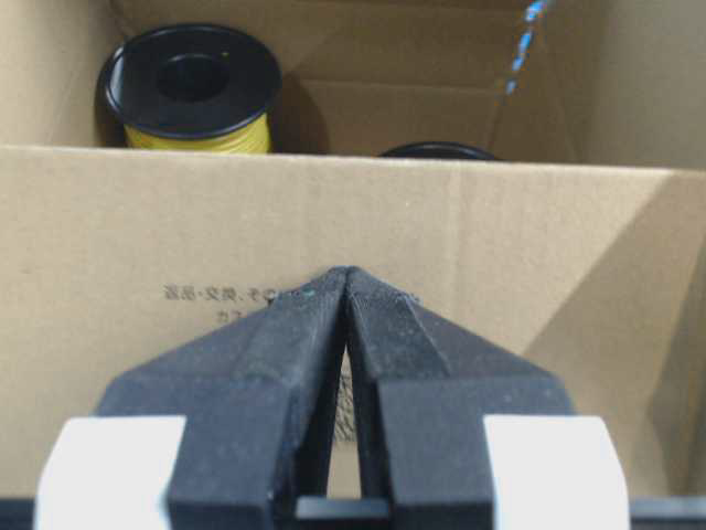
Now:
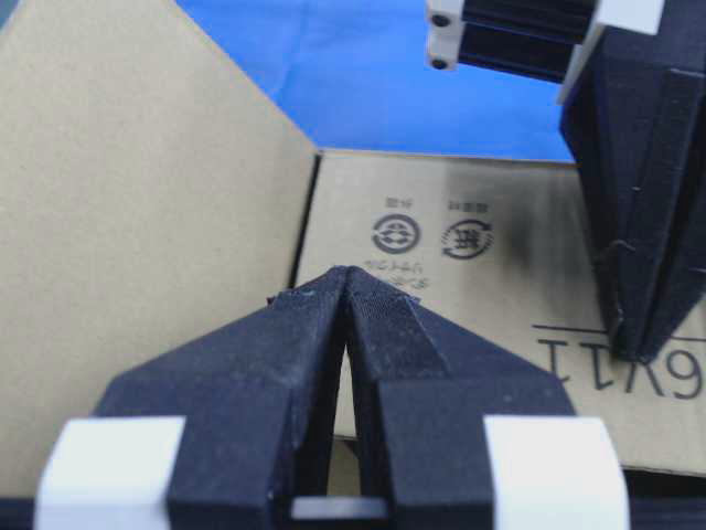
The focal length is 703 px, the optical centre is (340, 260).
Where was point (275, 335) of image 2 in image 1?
on the gripper
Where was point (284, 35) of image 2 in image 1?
out of view
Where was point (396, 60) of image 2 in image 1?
out of view
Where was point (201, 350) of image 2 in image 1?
on the gripper
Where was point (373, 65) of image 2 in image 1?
out of view
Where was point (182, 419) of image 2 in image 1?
on the gripper
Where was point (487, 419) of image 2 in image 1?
on the gripper
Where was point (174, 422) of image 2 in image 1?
on the gripper
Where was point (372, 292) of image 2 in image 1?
on the gripper
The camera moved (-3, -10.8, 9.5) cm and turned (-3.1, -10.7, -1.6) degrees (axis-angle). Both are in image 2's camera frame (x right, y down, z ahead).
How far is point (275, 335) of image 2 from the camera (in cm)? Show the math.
Same point in image 1: it moves with the camera, so can't triangulate
Depth by eye ≈ 10.1 cm
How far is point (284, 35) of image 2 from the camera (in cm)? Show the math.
Same point in image 1: out of view, so can't triangulate
Depth by eye ≈ 42.8 cm
